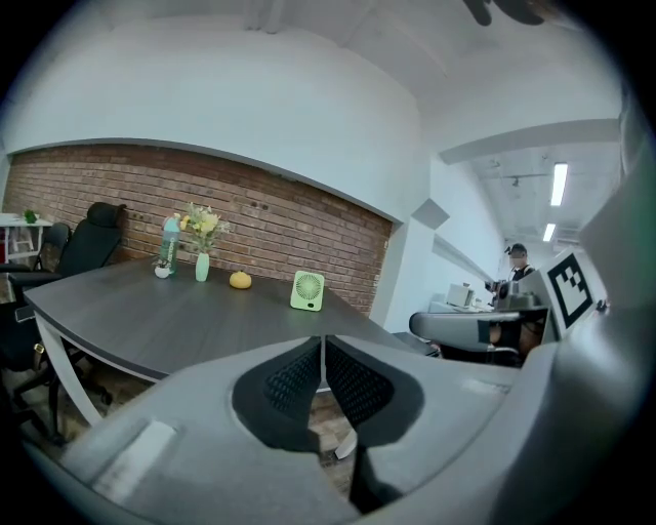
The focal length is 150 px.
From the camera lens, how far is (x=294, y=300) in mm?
629

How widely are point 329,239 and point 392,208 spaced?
57.6cm

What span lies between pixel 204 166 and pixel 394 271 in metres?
1.584

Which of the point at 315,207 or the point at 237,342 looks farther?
the point at 315,207

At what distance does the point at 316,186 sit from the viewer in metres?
0.968

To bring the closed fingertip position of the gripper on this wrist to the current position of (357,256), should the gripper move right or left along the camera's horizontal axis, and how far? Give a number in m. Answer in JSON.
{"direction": "right", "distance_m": 0.250}

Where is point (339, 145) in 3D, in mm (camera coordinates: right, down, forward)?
(98, -789, 923)

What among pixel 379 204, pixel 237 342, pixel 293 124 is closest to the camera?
pixel 237 342

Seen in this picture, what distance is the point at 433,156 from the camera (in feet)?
3.381

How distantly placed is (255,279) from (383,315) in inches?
41.30

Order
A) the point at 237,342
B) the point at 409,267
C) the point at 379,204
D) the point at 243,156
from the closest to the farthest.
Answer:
the point at 237,342 < the point at 243,156 < the point at 379,204 < the point at 409,267

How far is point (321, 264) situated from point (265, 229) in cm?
45.5

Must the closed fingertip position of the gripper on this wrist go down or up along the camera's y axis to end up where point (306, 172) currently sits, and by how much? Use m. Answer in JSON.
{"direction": "up", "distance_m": 0.583}

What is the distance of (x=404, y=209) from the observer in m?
1.224

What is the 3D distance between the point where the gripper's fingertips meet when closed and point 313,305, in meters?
0.560

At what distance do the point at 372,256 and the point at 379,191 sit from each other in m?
0.546

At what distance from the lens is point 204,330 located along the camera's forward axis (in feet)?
1.005

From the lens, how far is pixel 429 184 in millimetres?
1031

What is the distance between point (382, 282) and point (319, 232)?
73.1cm

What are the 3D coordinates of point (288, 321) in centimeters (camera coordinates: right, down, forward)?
(-12.6, 21.0, 49.7)

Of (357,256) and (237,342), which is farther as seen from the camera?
(357,256)

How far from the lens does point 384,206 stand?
44.68 inches

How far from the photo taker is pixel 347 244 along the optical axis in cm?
119.9

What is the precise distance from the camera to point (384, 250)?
1.364m

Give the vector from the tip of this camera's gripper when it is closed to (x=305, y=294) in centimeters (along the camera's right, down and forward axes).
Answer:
(-9.3, 9.9, 54.4)

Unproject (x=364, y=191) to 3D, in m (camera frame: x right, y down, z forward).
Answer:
(0.279, -0.492, 1.044)

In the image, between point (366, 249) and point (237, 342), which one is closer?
point (237, 342)
